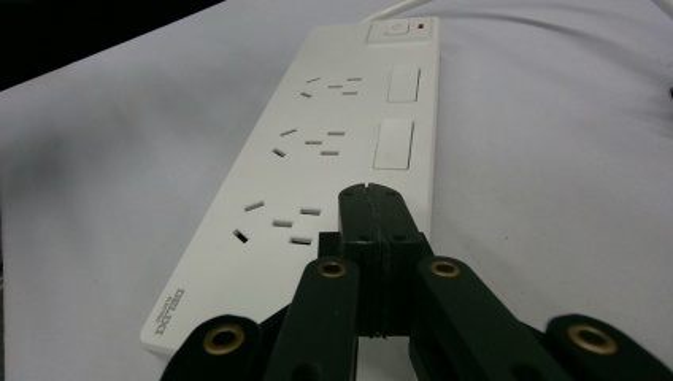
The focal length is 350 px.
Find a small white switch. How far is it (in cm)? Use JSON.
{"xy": [396, 132], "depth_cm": 14.5}
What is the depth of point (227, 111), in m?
0.229
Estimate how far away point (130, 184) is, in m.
0.196
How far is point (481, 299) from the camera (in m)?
0.061
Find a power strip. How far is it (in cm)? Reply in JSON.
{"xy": [342, 135], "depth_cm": 15.2}
